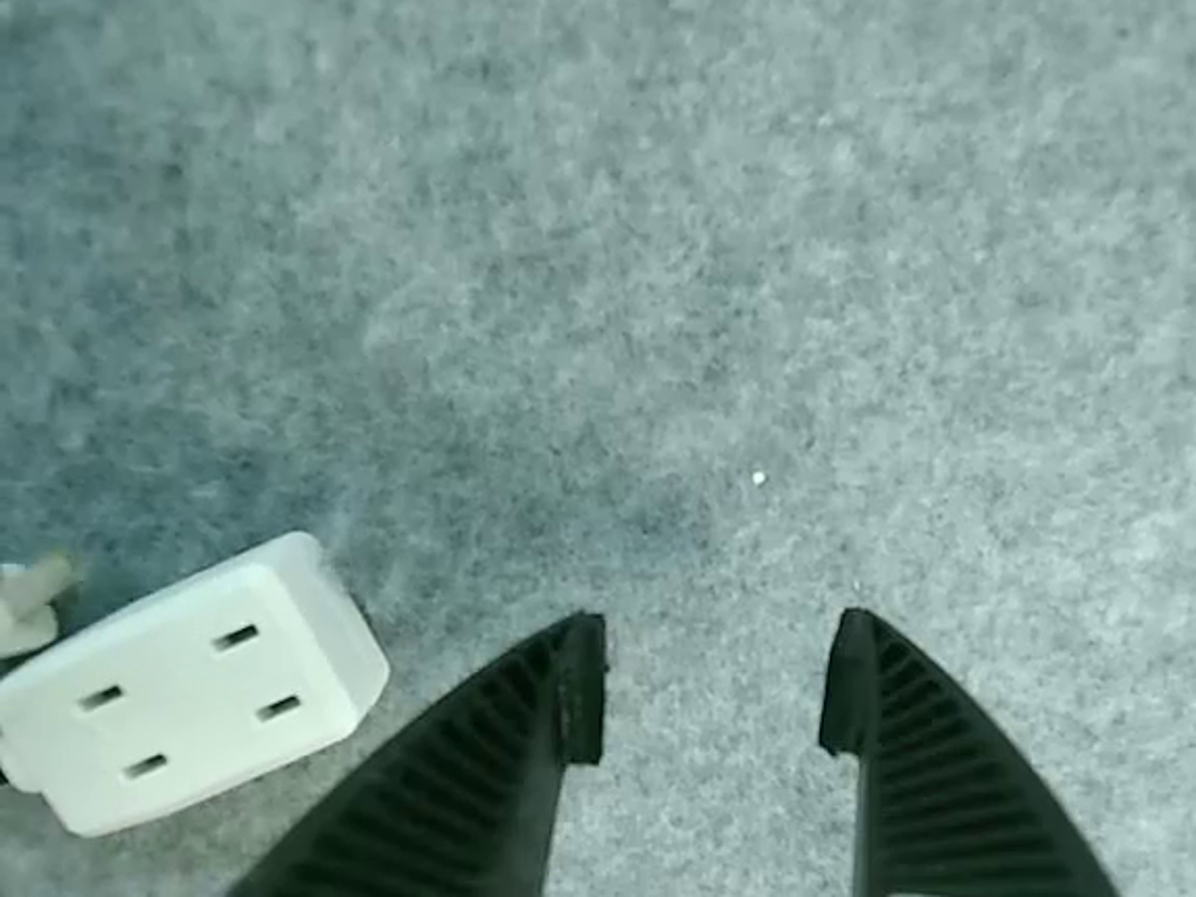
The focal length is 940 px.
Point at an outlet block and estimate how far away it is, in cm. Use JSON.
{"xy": [188, 679], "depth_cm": 12.9}
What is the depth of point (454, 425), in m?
0.143
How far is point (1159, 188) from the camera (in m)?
0.141
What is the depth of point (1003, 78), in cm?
13.7
